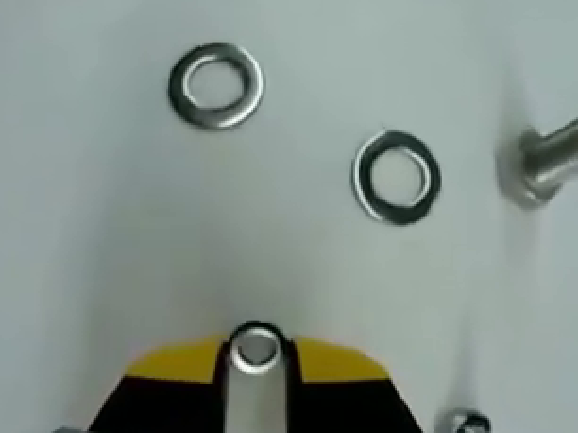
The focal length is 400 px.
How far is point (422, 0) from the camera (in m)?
0.16
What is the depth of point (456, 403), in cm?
11.6
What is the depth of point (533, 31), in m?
0.16
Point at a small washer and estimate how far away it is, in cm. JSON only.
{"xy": [206, 118], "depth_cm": 14.4}
